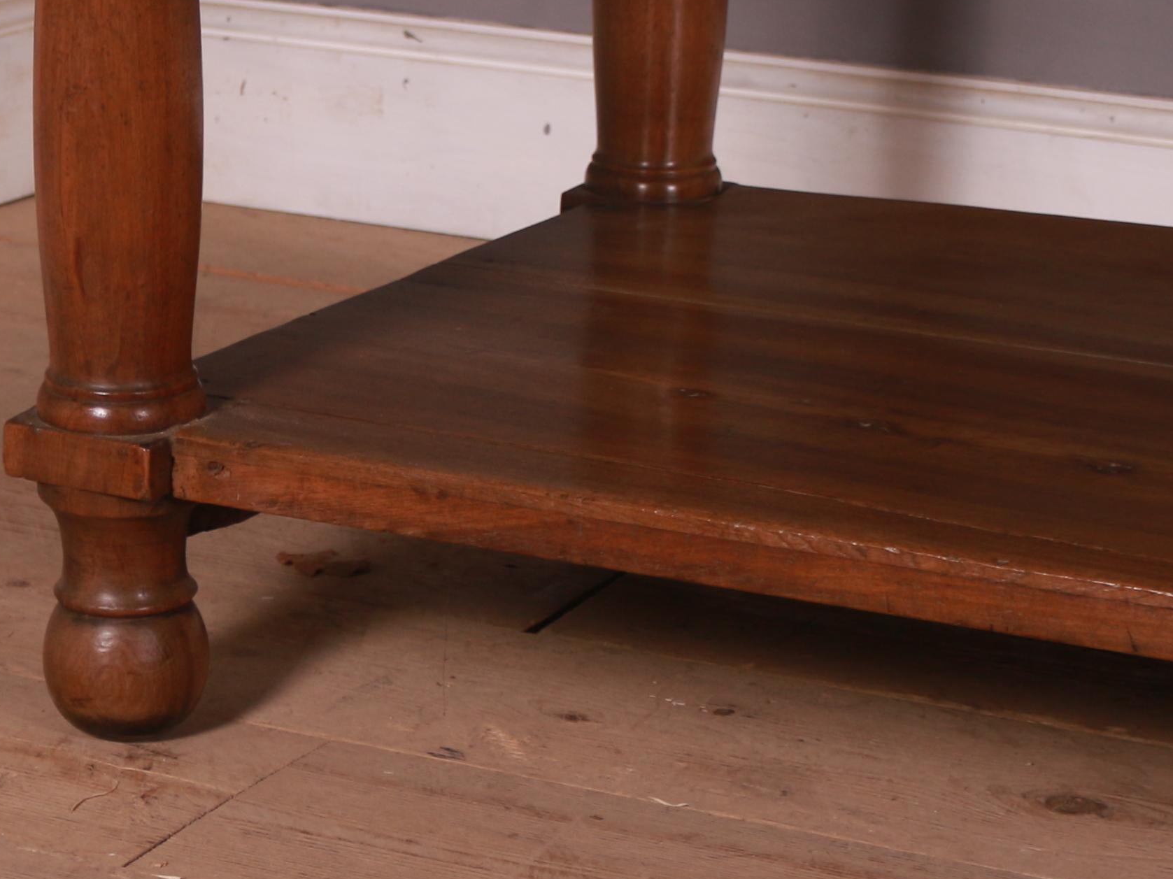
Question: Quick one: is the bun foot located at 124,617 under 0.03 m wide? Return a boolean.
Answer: False

